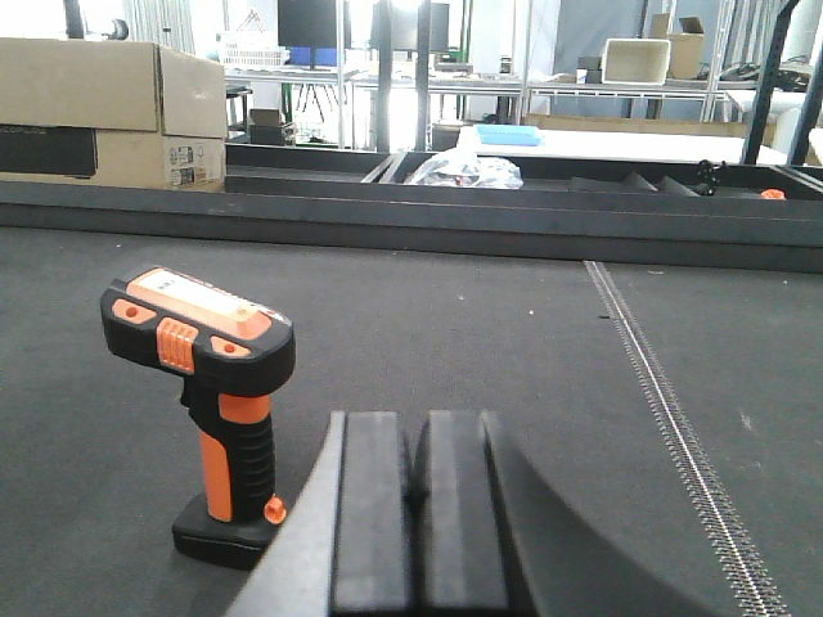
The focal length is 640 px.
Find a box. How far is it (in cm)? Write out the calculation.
Location: (95, 112)
Edges: (110, 184), (114, 41)
Size in the image = sqrt((114 - 110)**2 + (184 - 41)**2) = 143 px
True size ~ 21.2 cm
Depth = focal length * true size / size in the image = 640 * 21.2 / 143 = 94.9 cm
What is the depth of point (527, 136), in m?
2.138
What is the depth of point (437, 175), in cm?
159.4
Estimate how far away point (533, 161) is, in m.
1.814
